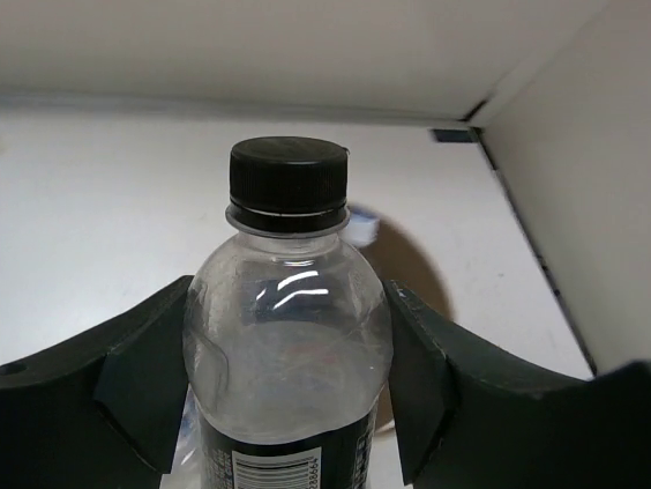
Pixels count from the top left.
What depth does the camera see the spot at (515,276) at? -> I'd say 0.804 metres.
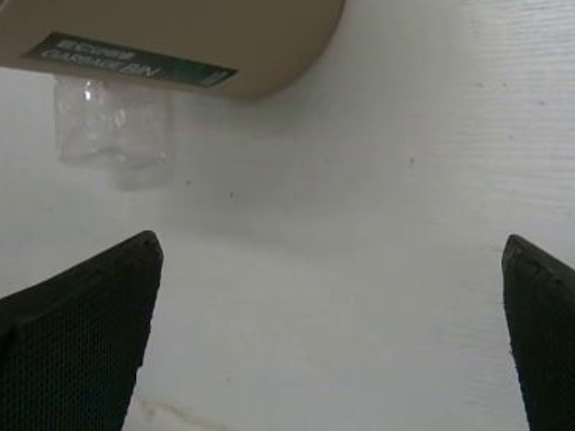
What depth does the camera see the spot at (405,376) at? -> I'd say 0.367 metres.
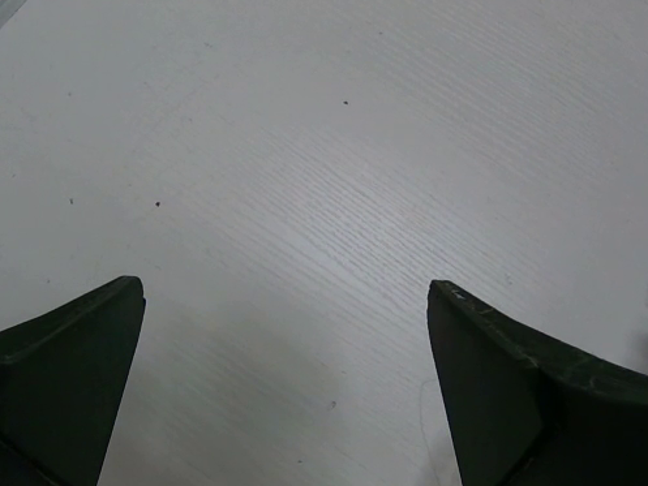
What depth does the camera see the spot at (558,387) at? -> I'd say 0.075 metres.
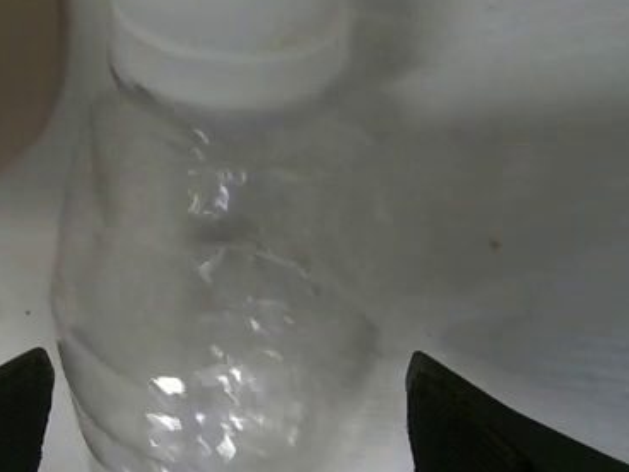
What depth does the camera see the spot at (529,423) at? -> I'd say 0.104 metres.
